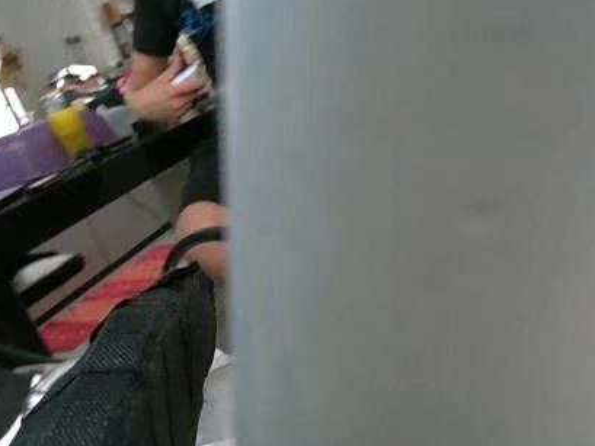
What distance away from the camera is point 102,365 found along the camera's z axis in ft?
0.242

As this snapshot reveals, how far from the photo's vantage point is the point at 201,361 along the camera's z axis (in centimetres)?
9.1

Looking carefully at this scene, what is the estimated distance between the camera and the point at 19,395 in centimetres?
32.6

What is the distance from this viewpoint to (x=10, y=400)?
0.322 m

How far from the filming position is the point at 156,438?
72 millimetres

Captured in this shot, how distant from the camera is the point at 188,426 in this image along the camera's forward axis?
0.268 feet

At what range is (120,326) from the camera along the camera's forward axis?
8.2 cm
